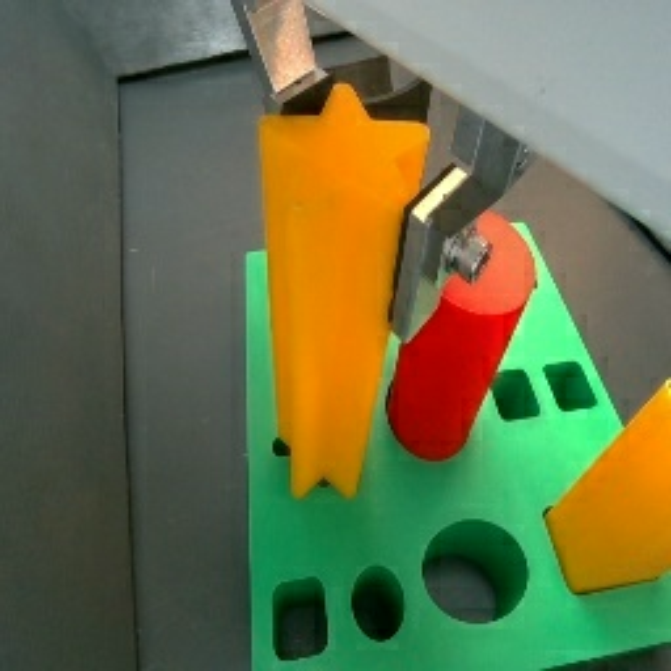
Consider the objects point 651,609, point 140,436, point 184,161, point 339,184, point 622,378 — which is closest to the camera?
point 339,184

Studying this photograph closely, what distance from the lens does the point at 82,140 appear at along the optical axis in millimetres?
408

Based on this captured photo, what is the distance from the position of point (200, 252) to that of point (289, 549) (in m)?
0.247

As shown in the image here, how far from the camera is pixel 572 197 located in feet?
1.423

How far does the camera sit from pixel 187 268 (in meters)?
0.379

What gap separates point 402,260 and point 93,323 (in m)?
0.281

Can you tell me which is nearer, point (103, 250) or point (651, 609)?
point (651, 609)

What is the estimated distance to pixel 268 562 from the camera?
0.701 ft

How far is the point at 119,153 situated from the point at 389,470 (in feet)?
1.313

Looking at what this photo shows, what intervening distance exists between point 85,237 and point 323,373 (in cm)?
29.2

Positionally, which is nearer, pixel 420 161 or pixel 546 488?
pixel 420 161

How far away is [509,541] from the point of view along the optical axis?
0.733 feet

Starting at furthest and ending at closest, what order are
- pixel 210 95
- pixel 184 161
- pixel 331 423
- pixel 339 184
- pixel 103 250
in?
1. pixel 210 95
2. pixel 184 161
3. pixel 103 250
4. pixel 331 423
5. pixel 339 184

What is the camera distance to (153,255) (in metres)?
0.387

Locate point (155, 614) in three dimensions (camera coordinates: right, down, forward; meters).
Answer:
(-0.104, 0.126, 0.247)

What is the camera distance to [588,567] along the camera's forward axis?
0.199 m

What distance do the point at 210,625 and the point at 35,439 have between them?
0.135 meters

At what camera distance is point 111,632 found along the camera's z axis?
0.749ft

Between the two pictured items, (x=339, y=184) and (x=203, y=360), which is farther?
(x=203, y=360)

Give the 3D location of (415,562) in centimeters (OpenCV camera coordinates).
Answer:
(4.6, 8.8, 21.4)

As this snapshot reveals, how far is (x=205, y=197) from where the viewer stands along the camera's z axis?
426 millimetres

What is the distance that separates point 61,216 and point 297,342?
0.297 metres

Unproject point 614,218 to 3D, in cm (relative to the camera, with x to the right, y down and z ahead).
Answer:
(29.6, -9.2, 41.9)
